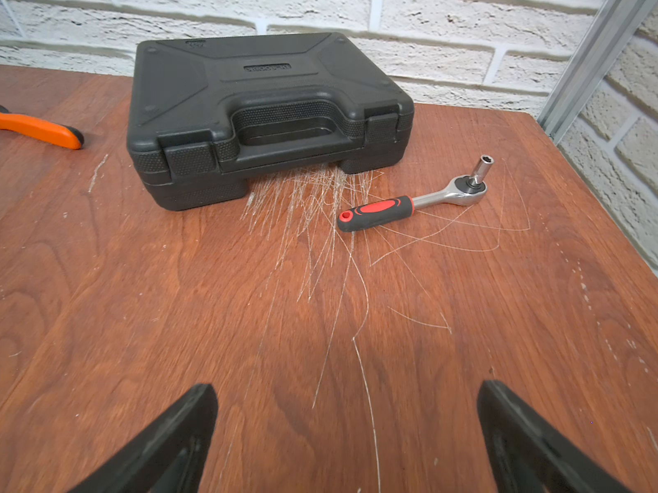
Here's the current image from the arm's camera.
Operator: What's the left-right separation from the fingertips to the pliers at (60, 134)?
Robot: 27.1 centimeters left, roughly.
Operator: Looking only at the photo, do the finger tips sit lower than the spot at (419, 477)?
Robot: No.
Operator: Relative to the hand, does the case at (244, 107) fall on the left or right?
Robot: Left, no doubt.
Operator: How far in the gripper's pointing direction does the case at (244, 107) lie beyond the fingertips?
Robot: Roughly 17.7 centimeters.
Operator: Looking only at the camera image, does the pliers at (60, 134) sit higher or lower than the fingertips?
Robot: In the camera image, the pliers at (60, 134) appears higher than the fingertips.
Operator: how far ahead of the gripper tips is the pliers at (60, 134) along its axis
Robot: 20.5 centimeters in the pointing direction.
